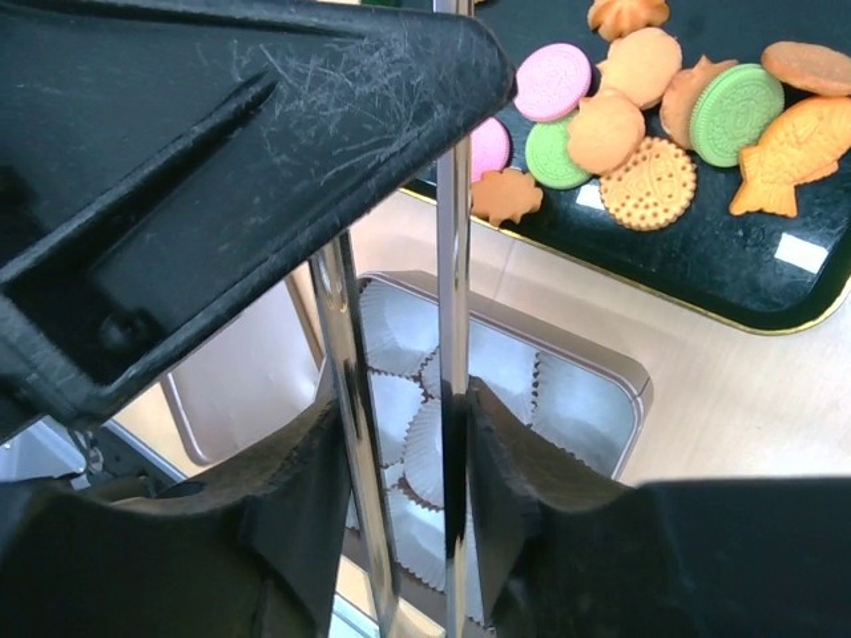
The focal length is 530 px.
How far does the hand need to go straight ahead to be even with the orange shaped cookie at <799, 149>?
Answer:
12.8 cm
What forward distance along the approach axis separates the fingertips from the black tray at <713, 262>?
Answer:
11.6 cm
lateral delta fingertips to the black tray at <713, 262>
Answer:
right 15.4 cm
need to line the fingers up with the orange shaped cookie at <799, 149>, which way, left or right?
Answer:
right
